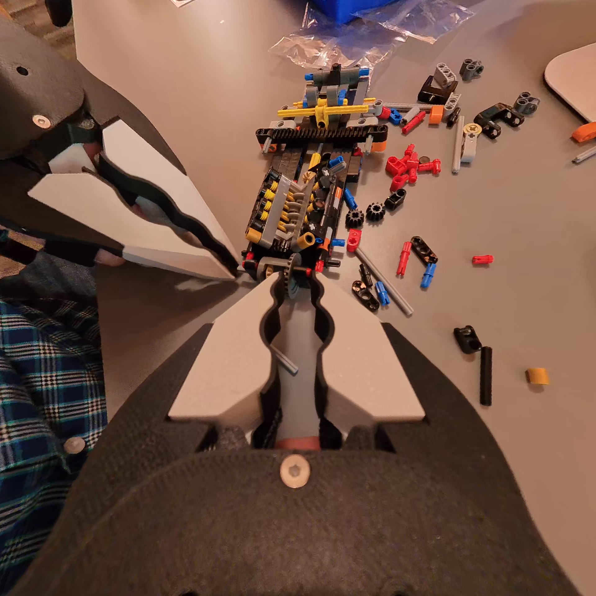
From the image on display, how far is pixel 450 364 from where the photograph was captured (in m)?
0.143

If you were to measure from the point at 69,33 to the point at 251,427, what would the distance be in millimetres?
3298

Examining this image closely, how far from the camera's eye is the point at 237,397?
0.221 feet

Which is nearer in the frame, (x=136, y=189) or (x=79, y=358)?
(x=136, y=189)

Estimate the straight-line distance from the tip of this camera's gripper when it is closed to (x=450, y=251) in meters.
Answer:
0.103

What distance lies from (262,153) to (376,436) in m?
0.230

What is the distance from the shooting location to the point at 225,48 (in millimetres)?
280

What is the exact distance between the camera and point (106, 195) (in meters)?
0.127

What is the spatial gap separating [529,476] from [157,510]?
16.4 cm

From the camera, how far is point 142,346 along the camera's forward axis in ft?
0.560

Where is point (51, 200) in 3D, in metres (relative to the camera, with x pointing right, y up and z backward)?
(-0.113, 0.045, -0.115)

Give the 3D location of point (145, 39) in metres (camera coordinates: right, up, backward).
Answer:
(-0.188, 0.318, -0.308)

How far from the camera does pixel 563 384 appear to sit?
132 millimetres

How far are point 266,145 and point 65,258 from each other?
0.160 m

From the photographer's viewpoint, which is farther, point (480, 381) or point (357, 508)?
point (480, 381)

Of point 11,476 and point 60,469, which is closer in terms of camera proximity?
point 11,476

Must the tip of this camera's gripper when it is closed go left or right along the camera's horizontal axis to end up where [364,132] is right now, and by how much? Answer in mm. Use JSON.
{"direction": "right", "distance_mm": 48}

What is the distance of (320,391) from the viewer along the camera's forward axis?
0.256 feet

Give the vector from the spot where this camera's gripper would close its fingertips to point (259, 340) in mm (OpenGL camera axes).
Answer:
(-14, -29, 67)

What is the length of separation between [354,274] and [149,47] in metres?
0.383

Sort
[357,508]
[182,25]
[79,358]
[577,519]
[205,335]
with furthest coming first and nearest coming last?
[182,25] > [79,358] > [577,519] > [205,335] > [357,508]

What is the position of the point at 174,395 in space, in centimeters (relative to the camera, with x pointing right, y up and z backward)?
(-3.3, -2.6, -6.8)

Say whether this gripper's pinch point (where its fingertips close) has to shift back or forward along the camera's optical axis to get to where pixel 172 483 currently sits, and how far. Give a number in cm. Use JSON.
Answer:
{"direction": "back", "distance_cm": 10.5}

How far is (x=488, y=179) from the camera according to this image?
7.09 inches

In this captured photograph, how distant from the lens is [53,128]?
0.386ft

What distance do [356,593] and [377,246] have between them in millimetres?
165

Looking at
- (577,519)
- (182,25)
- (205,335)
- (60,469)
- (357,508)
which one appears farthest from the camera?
(182,25)
